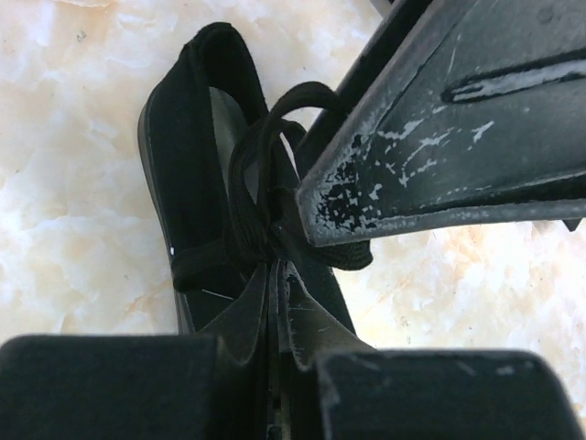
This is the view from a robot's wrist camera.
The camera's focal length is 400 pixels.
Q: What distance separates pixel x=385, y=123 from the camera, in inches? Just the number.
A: 2.8
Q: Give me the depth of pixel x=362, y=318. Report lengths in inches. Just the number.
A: 10.0
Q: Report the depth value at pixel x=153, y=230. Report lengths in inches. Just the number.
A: 8.2
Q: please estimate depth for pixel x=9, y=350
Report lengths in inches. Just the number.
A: 1.3
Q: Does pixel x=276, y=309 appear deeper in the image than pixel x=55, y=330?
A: No.
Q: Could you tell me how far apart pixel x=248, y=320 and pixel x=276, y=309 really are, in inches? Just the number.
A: 0.4
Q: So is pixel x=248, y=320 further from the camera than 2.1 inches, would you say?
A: Yes.
